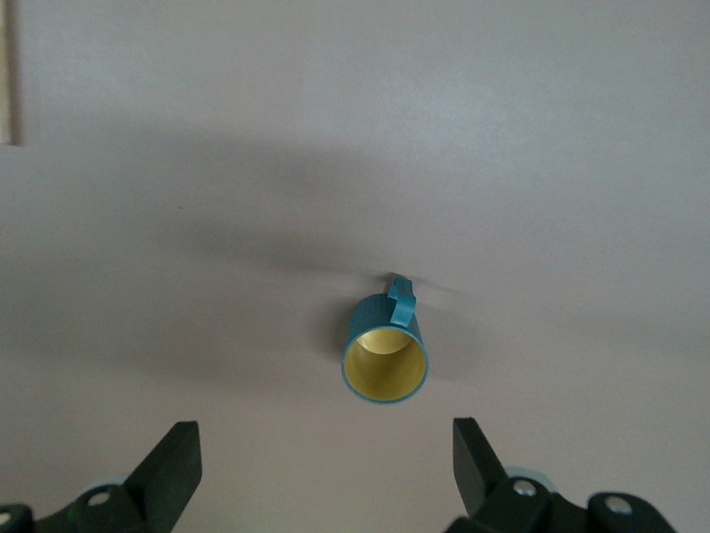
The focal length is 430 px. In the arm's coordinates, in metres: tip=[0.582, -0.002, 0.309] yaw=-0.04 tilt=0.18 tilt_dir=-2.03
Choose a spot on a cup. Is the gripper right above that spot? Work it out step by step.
Cup: pixel (385, 360)
Where the gripper would land: (366, 241)
Gap right in the image ≈ 0.022 m
Gap up in the image ≈ -0.134 m
Image right, in the arm's axes = (cos(yaw), sin(yaw)) = (cos(-0.04), sin(-0.04)) = (0.999, -0.040)
Image up, in the arm's axes = (-sin(yaw), cos(yaw)) = (0.040, 0.999)
Move = gap right · image right + gap up · image up = 0.022 · (0.999, -0.040) + (-0.134) · (0.040, 0.999) = (0.017, -0.135) m
Target = tip + move = (0.582, -0.002) + (0.017, -0.135) = (0.599, -0.137) m
Length of the move = √(0.017² + (-0.135)²) = 0.136 m
Lined up (within 0.02 m)? 0.136 ≥ 0.02, so no
